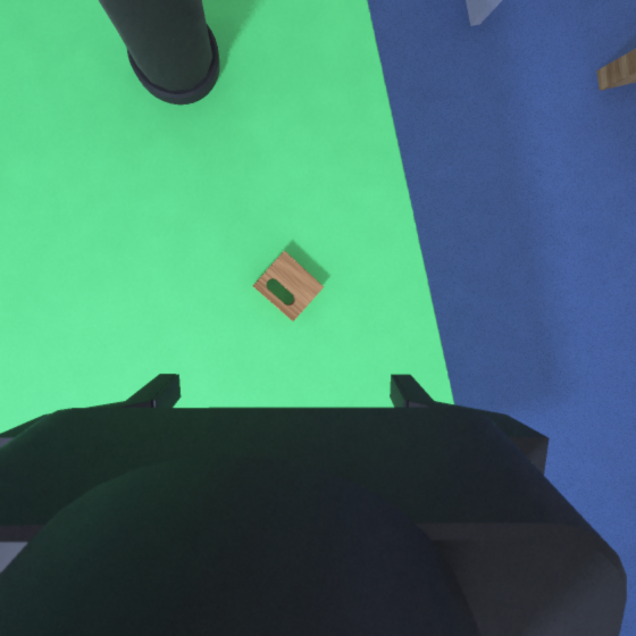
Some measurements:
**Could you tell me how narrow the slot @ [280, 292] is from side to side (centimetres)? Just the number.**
1.4

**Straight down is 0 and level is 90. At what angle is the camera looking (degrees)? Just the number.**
11

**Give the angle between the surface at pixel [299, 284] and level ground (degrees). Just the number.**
0

